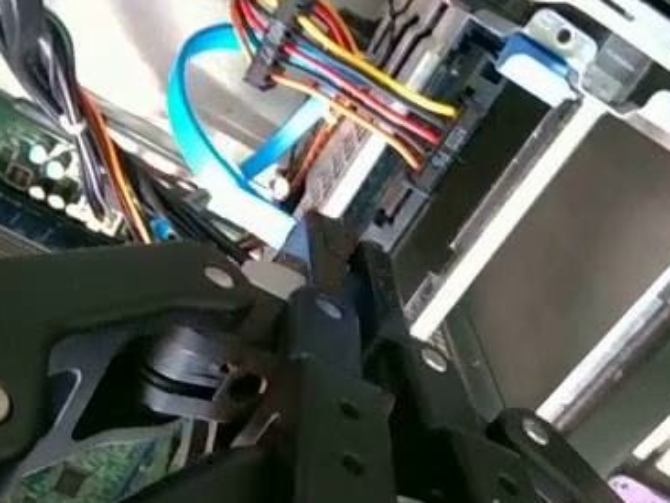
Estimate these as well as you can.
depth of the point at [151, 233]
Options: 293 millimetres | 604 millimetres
293 millimetres
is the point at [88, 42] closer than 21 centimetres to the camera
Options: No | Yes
No
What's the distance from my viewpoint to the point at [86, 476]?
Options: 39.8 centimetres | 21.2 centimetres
39.8 centimetres
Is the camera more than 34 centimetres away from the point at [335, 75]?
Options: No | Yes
No
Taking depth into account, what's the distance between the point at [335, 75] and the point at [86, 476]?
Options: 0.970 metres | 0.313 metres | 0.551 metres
0.313 metres
